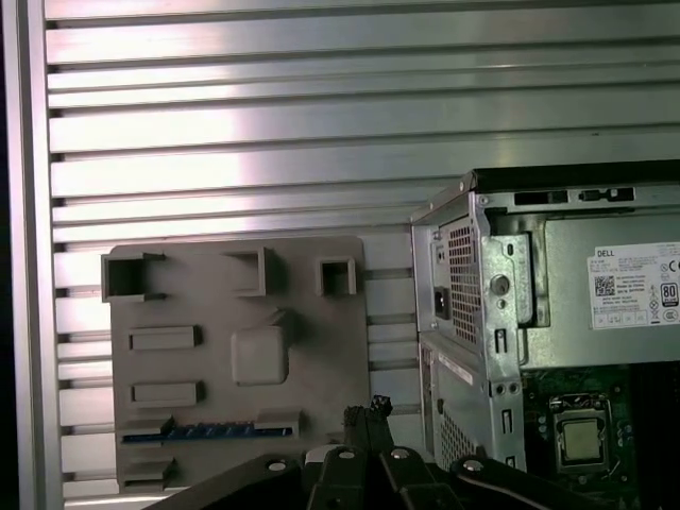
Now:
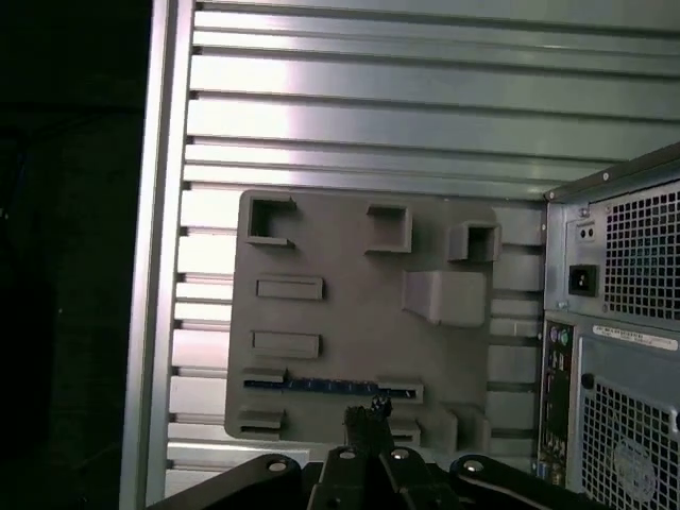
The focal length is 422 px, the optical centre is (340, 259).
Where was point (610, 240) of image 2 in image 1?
[451, 265]
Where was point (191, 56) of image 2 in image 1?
[49, 120]
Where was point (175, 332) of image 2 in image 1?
[61, 392]
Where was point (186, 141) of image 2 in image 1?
[53, 204]
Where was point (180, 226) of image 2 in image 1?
[55, 288]
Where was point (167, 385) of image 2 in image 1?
[58, 446]
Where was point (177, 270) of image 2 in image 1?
[58, 331]
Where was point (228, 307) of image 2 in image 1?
[110, 363]
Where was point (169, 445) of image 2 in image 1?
[66, 505]
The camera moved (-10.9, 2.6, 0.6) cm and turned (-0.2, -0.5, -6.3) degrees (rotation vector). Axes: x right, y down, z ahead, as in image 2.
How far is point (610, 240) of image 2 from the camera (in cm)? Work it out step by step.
In image 1: (451, 265)
Lens distortion: small
With the camera's turn undone = (451, 265) rotated by (0.2, 0.5, 6.3) degrees = (454, 276)
Shift in x = 454 - 610 = -156 px
Pixels from centre = 454 - 340 = 114 px
Depth = (focal length * move right - pixels from centre * move ahead) / shift = (422 * (-10.9) - 114 * 0.6) / (-156) = (-4599.8 - 68.4) / (-156) = -4668.2 / (-156) = 29.9 cm
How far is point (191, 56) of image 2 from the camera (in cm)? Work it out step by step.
In image 1: (49, 120)
Lens distortion: small
With the camera's turn undone = (49, 120) rotated by (0.2, 0.5, 6.3) degrees = (71, 88)
Shift in x = 71 - 191 = -120 px
Pixels from centre = 71 - 340 = -269 px
Depth = (focal length * move right - pixels from centre * move ahead) / shift = (422 * (-10.9) - (-269) * 0.6) / (-120) = (-4599.8 - (-161.4)) / (-120) = -4438.4 / (-120) = 37.0 cm
